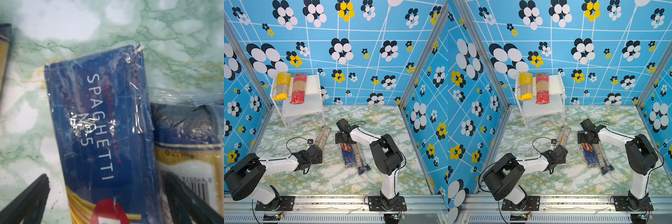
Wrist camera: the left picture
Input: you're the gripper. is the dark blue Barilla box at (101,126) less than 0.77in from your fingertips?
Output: No.
